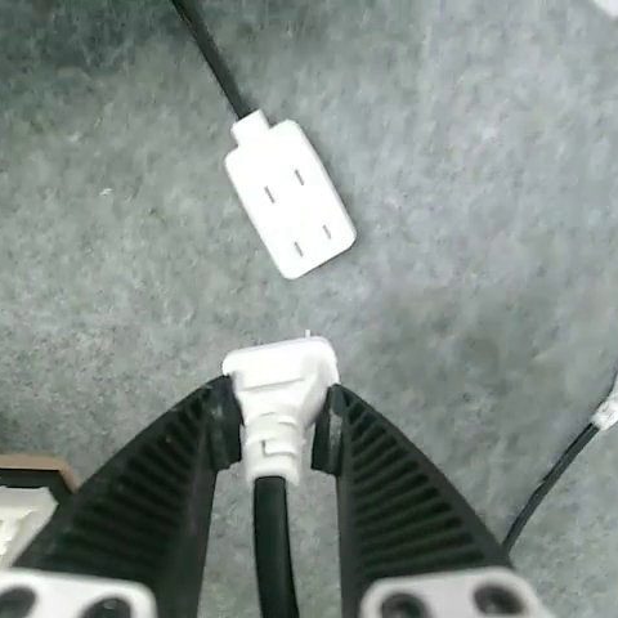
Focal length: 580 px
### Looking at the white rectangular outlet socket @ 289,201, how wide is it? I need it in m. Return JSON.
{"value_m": 0.032}

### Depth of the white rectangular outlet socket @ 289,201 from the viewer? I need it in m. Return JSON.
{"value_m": 0.217}

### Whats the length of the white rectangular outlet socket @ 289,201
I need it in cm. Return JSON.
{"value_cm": 6.2}

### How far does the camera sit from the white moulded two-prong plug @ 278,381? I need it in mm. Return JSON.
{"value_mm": 131}

